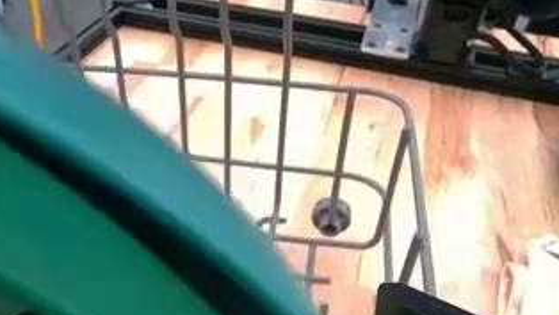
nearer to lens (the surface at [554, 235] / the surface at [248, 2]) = the surface at [554, 235]
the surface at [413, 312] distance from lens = 9.4 cm
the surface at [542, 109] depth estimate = 62.6 cm
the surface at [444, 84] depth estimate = 65.1 cm
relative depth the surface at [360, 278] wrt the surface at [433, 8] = -22.9 cm
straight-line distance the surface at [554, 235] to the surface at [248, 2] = 47.5 cm
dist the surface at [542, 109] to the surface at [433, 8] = 14.9 cm
